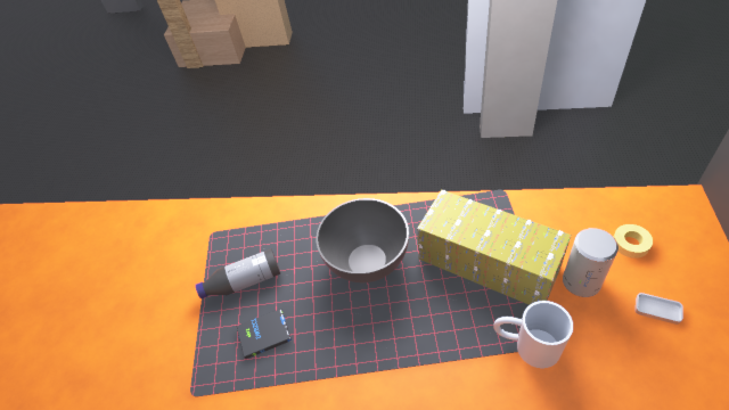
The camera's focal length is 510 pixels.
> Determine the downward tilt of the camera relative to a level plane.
50 degrees.
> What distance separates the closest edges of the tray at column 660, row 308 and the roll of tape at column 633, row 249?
7.9 centimeters.
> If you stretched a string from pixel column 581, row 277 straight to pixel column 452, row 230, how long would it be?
22.7 centimeters.
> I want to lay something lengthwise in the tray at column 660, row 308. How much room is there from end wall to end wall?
6.6 centimeters.
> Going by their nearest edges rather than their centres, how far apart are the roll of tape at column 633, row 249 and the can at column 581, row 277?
6.9 centimeters.
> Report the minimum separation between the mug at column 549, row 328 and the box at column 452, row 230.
3.4 centimeters.
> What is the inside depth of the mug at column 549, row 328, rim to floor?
9.0 centimeters.
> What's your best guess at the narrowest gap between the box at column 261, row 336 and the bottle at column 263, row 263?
6.7 centimeters.
